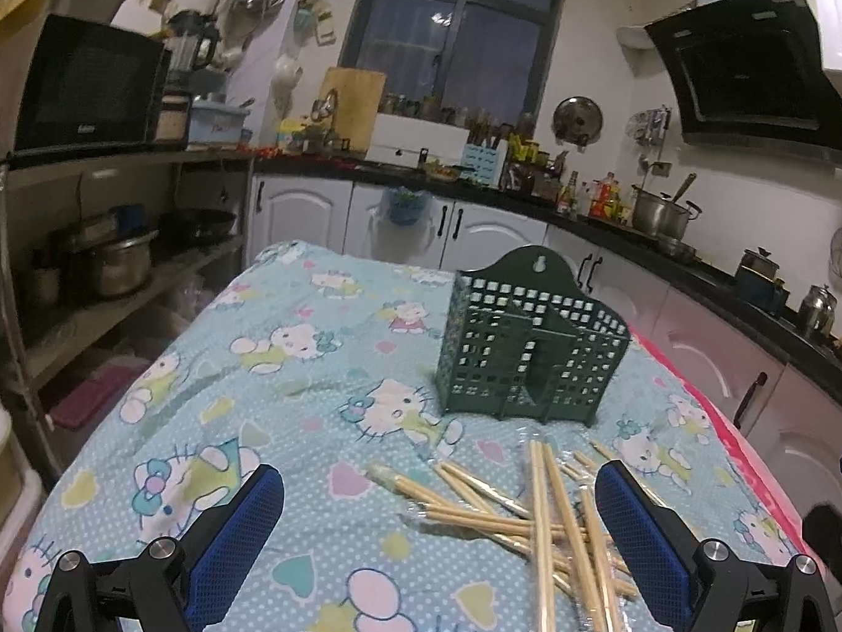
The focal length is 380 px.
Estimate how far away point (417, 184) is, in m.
1.379
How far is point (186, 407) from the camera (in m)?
0.278
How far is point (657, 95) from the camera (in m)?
1.405
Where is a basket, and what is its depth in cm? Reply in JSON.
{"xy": [528, 345], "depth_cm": 34.5}
